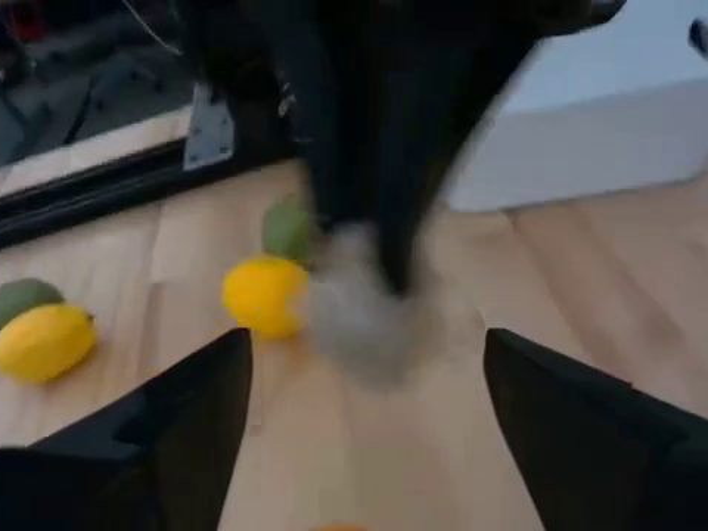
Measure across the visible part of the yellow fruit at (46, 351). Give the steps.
True size: about 4.8 cm
Edge pixels: (23, 312), (60, 373)
Apparent size = sqrt((60 - 23)^2 + (373 - 312)^2) = 71 px
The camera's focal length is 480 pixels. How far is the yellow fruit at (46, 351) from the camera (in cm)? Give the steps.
Depth = focal length * true size / apparent size = 480 * 4.8 / 71 = 32.5 cm
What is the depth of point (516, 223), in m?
0.331
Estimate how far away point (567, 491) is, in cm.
7.8
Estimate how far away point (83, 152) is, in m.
0.563
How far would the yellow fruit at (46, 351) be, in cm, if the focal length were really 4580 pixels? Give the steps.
Depth = focal length * true size / apparent size = 4580 * 4.8 / 71 = 309.6 cm
